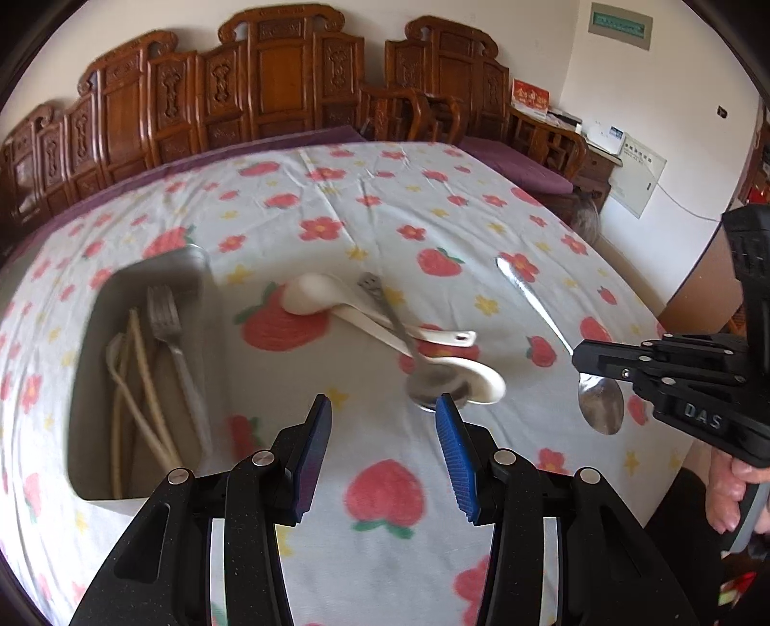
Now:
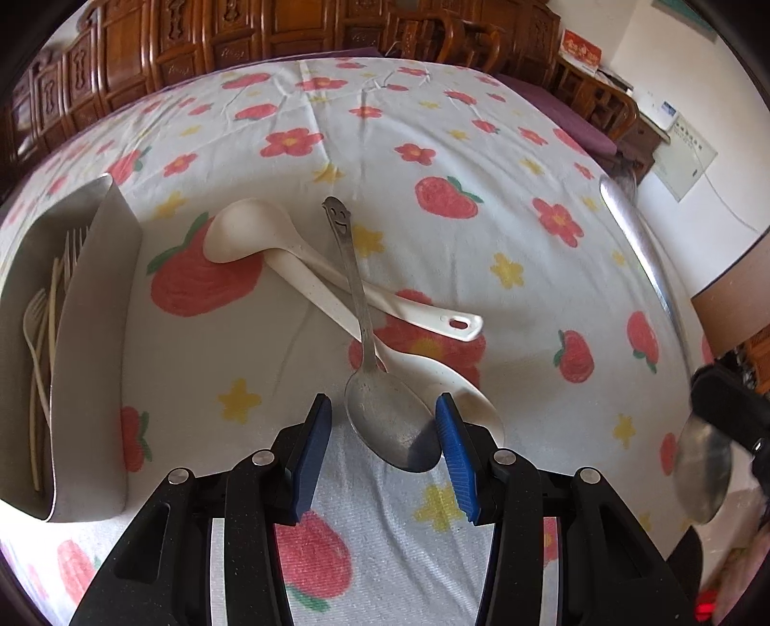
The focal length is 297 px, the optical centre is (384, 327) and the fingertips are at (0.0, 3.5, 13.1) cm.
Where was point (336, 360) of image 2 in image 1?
[393, 367]
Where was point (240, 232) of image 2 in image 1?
[318, 294]
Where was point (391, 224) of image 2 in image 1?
[406, 285]
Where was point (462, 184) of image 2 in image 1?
[447, 251]
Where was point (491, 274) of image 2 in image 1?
[475, 308]
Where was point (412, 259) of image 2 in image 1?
[425, 305]
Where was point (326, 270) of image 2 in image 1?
[374, 316]
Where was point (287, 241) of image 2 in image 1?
[349, 299]
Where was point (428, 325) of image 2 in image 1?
[443, 341]
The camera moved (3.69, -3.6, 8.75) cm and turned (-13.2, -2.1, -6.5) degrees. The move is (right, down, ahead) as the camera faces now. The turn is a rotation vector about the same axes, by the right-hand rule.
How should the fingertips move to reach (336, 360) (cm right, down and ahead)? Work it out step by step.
In image 1: (393, 367)
Lens distortion: small
Without the rotation = (393, 367) rotated by (13.2, 2.1, 6.5) degrees = (403, 300)
Disparity in x = 403 - 336 = 67 px
Pixels from centre = 403 - 384 = 19 px
Depth = (focal length * move right - pixels from centre * move ahead) / disparity = (297 * 3.69 - 19 * 8.75) / 67 = (1095.93 - 166.25) / 67 = 929.68 / 67 = 13.9 cm
Right of the camera = (x - centre x) * depth / focal length = (336 - 384) * 13.9 / 297 = -2.2 cm
Down from the camera = (y - centre y) * depth / focal length = (360 - 327) * 13.9 / 297 = 1.5 cm
Offset = (right, down, depth) - fingertips = (-2.2, 1.5, 13.9) - (0.0, 3.5, 13.1) = (-2.2, -2.0, 0.8) cm
Would the fingertips close on that exact spot? maybe
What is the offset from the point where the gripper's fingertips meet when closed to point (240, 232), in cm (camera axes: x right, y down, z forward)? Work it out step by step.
In image 1: (318, 294)
Lens distortion: too large to triangulate
Estimated depth: about 13.8 cm
Right of the camera: about -7.6 cm
Down from the camera: about -5.0 cm
Offset = (right, down, depth) - fingertips = (-7.6, -5.0, 13.8) - (0.0, 3.5, 13.1) = (-7.6, -8.5, 0.7) cm
Would the fingertips close on that exact spot? no
